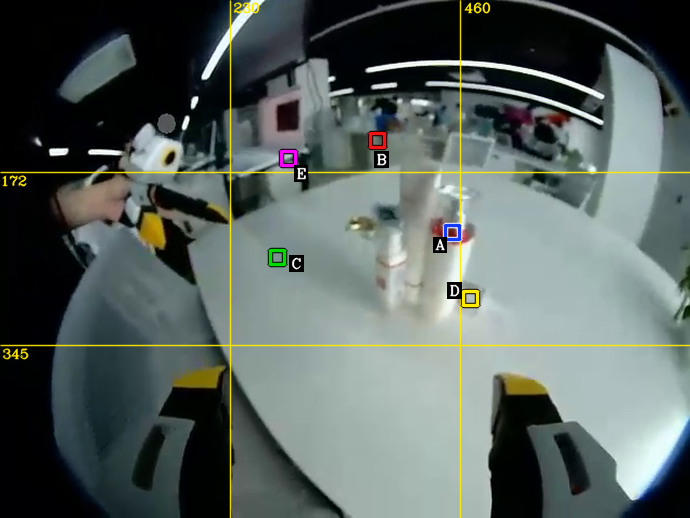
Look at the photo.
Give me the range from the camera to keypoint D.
27.9 centimeters.
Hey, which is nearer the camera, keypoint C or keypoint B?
Keypoint C.
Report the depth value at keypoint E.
67.3 centimeters.
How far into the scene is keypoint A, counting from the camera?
20.7 centimeters.
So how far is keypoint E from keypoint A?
66.2 centimeters.
